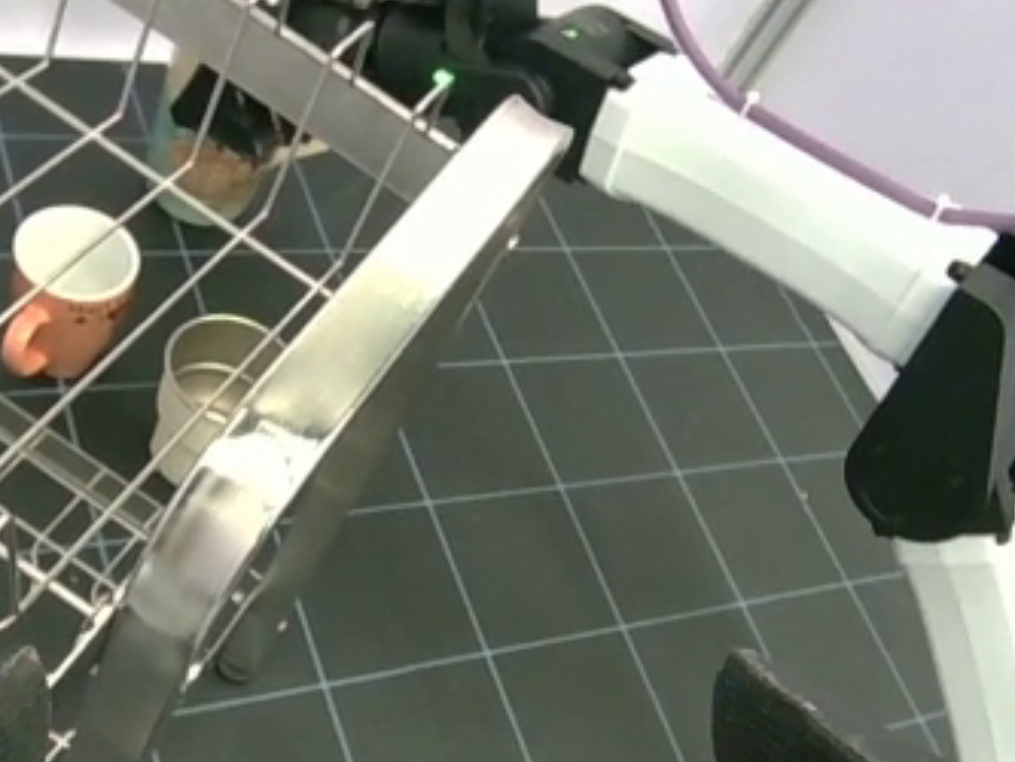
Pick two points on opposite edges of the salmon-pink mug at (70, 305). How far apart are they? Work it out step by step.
Actual span ≈ 10.2 cm
Edges: (62, 380), (81, 208)
Span in the image = √((81 − 62)² + (380 − 208)²) = 173 px
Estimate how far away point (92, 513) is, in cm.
68.9
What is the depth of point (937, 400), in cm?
51.8
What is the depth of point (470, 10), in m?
0.567
